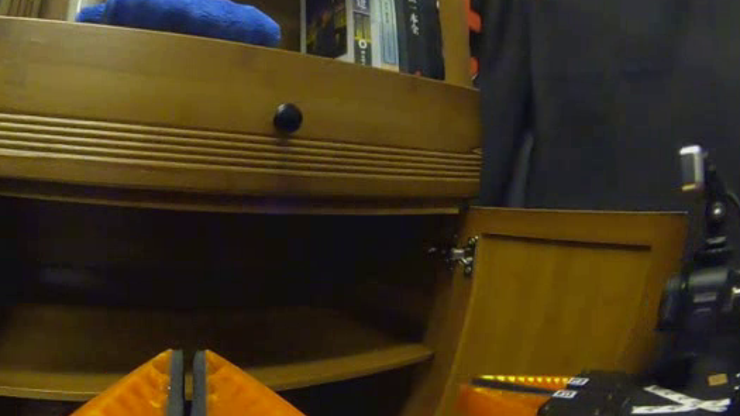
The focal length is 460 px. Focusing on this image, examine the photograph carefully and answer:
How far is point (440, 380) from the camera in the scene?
1.766 ft

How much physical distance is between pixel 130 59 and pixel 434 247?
0.423m

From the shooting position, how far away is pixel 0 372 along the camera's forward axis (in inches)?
11.56

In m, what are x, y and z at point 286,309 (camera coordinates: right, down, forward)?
(-0.120, 0.181, 0.684)

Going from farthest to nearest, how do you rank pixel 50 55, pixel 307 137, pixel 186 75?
1. pixel 307 137
2. pixel 186 75
3. pixel 50 55

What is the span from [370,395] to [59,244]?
0.542 meters

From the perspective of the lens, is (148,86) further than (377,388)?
No

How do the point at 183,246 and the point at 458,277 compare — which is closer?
the point at 458,277

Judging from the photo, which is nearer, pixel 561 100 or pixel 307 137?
pixel 307 137

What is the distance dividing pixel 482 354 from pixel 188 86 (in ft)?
1.445

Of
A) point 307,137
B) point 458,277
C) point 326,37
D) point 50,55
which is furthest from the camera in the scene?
point 326,37

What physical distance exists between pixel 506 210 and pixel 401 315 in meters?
0.234

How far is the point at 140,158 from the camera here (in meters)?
0.293

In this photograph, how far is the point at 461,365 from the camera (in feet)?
1.674

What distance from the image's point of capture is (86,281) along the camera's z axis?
0.574 m

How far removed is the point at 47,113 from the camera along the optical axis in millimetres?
249

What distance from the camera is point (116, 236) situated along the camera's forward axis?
59.0cm

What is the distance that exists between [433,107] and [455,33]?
139 mm

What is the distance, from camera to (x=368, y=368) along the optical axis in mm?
489

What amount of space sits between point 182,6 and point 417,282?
461 mm

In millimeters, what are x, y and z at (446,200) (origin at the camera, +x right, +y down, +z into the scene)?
(84, -6, 491)

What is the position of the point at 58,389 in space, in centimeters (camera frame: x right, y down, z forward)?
(-25.0, 20.1, 30.3)

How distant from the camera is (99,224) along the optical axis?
0.571 meters
